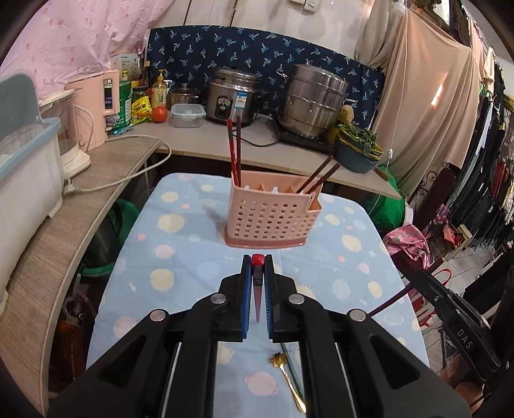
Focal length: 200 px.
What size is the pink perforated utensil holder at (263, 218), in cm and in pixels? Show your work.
Physical size ≈ 16.0 cm
Opposite edges: (270, 248), (277, 173)
Apparent size = √((277 − 270)² + (248 − 173)²) = 75 px
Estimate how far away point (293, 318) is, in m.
0.07
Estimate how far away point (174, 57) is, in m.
0.82
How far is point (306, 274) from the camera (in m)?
0.39
